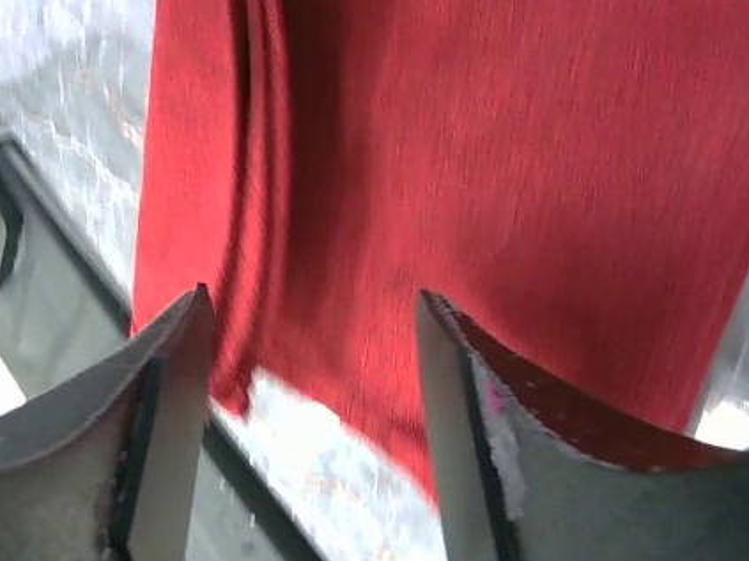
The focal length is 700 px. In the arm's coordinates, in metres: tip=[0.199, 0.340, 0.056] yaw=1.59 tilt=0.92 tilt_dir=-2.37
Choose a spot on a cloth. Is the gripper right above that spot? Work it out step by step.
Cloth: pixel (496, 43)
Going straight down, the gripper lands at: (418, 263)
Error right in the picture ≈ 0.018 m
Error up in the picture ≈ 0.055 m
Picture right, in the arm's axes = (cos(yaw), sin(yaw)) = (cos(1.59), sin(1.59)) = (-0.019, 1.000)
Picture up, in the arm's axes = (-sin(yaw), cos(yaw)) = (-1.000, -0.019)
Move = error right × picture right + error up × picture up = 0.018 × (-0.019, 1.000) + 0.055 × (-1.000, -0.019) = (-0.055, 0.017) m
Goal = tip + move = (0.199, 0.340) + (-0.055, 0.017) = (0.144, 0.357) m
Distance to move = √((-0.055)² + 0.017²) = 0.058 m
Lined up (within 0.02 m)? 0.058 ≥ 0.02, so no
